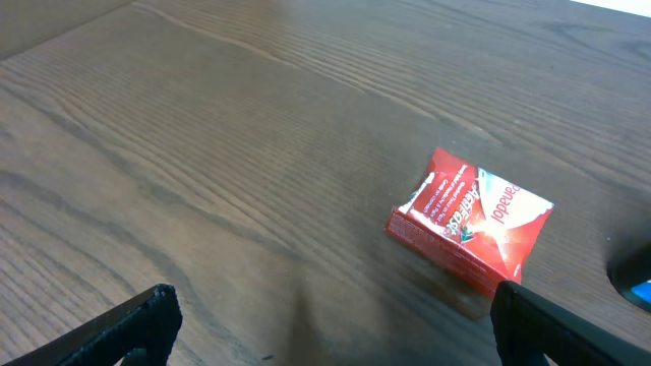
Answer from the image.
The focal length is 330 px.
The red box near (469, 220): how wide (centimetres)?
About 7 centimetres
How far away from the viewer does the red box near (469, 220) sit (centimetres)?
About 20 centimetres
